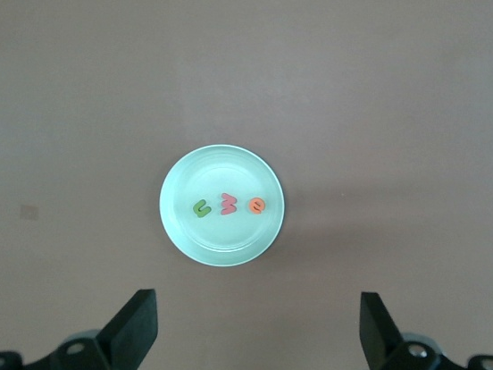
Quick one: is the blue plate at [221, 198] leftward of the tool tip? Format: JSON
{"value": true}
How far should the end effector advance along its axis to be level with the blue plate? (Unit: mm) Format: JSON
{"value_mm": 406}
